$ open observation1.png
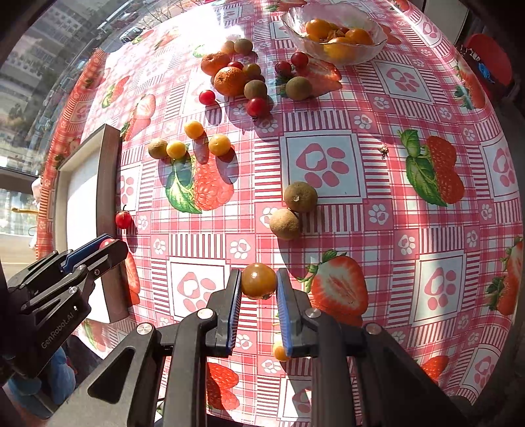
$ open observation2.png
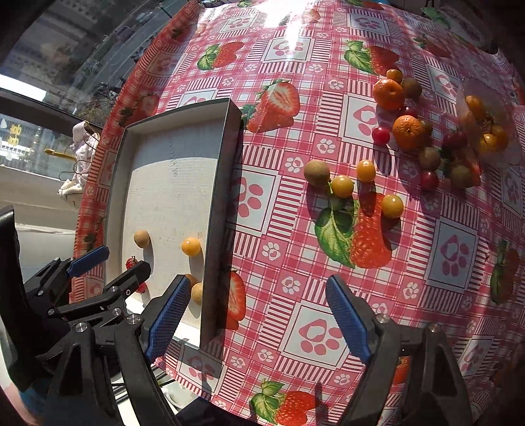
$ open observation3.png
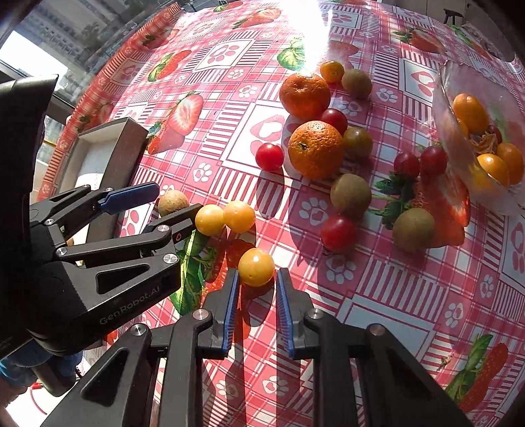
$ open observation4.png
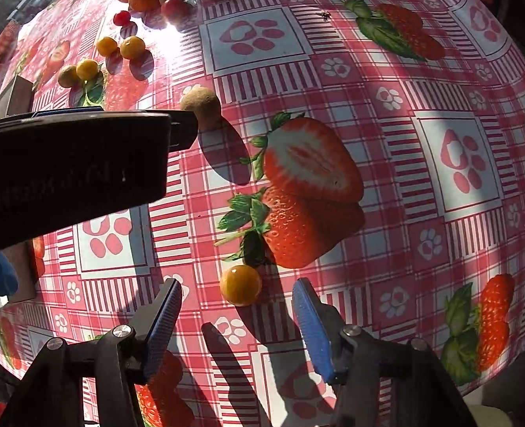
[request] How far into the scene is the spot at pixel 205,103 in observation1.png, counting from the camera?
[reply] 20.1 centimetres
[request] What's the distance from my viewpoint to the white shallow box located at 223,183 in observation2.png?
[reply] 21.0 centimetres
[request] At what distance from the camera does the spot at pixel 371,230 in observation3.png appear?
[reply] 11.8 centimetres
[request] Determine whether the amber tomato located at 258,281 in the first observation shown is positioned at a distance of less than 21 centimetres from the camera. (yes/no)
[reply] yes
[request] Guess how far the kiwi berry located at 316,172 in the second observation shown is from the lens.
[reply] 17.9 centimetres
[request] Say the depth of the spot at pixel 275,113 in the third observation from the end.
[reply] 22.4 centimetres
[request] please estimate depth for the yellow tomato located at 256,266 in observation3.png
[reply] 11.8 centimetres
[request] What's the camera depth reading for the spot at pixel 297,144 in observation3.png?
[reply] 11.7 centimetres
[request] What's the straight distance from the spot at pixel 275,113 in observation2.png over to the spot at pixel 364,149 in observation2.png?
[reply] 11.2 centimetres
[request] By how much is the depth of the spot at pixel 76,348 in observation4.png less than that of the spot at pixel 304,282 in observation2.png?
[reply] 13.7 centimetres
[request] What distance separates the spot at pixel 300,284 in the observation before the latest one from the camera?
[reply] 12.4 centimetres
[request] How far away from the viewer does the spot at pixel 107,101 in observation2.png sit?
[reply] 216.1 centimetres
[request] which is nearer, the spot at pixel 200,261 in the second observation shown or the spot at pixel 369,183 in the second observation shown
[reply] the spot at pixel 369,183 in the second observation shown
